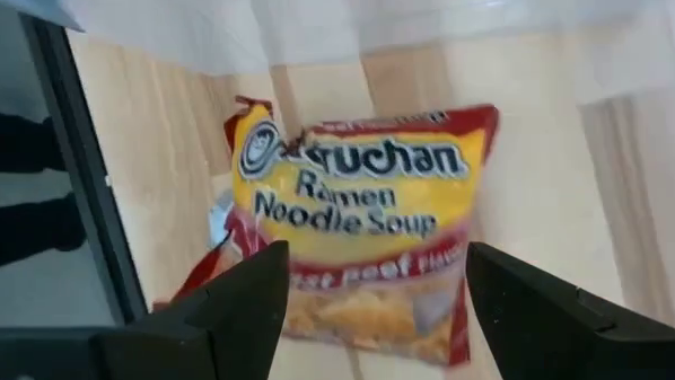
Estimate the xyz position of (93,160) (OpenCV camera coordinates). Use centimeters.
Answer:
(-13.0, -1.6, 19.7)

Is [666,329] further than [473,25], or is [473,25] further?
[473,25]

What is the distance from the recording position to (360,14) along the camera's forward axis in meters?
0.16

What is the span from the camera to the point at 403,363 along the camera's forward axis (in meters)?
0.18

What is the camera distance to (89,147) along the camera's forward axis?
0.647 ft

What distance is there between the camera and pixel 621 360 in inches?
2.08

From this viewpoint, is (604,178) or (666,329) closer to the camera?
(666,329)

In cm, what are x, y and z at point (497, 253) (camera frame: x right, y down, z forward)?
(4.2, 1.7, 9.4)

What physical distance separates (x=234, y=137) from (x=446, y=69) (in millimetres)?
107

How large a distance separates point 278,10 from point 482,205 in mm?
131

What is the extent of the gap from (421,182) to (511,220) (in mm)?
54

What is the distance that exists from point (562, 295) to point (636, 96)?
0.14 metres

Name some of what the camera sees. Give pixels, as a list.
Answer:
- red Maruchan beef packet (358, 220)

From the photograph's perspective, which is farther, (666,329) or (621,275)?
(621,275)

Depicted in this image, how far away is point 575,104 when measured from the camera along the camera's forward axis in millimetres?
160

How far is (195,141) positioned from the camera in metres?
0.19

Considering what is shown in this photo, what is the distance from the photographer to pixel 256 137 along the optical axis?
17.3cm

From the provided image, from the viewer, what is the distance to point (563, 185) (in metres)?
0.17
